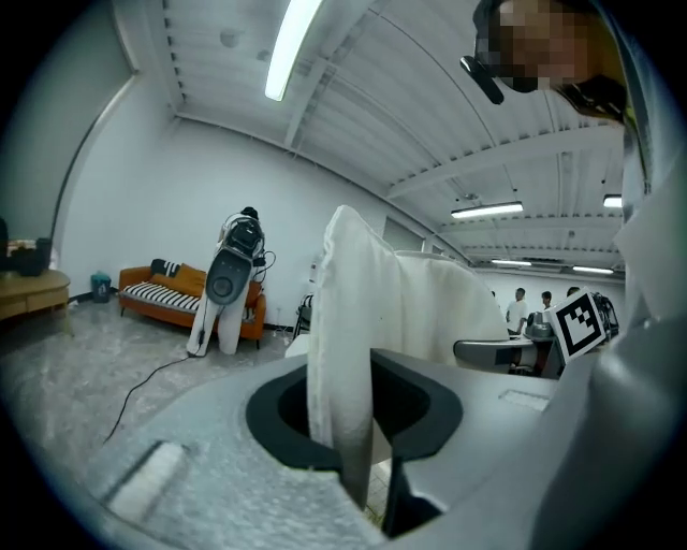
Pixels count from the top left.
Input: Say which is more distant from the camera: the surface at column 408, row 246 or the surface at column 228, row 322.
Output: the surface at column 408, row 246
Input: Is the surface at column 286, row 165 at less than 5.1 m from the camera? Return a boolean.
Output: true
Input: Distance between the surface at column 234, row 172 and the surface at column 206, row 208 please
Answer in metres.
Output: 0.67 m
Input: Please tell me whether the surface at column 234, row 172 or the surface at column 218, row 375 is farther from the camera.
Output: the surface at column 234, row 172
Input: Which of the surface at column 206, row 208 and the surface at column 367, row 206 is the camera farther from?
Output: the surface at column 367, row 206
